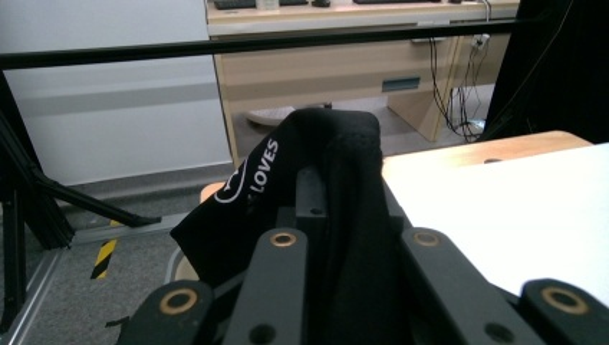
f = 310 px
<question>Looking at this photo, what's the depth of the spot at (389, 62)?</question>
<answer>Estimated at 5.0 ft.</answer>
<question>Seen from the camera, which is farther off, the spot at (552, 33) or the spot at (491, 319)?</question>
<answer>That would be the spot at (552, 33).</answer>
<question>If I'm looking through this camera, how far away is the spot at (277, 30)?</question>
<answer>4.1 ft from the camera.</answer>
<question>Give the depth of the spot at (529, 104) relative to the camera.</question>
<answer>About 4.7 ft.</answer>
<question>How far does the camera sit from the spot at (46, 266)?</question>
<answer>3.8 ft from the camera.</answer>
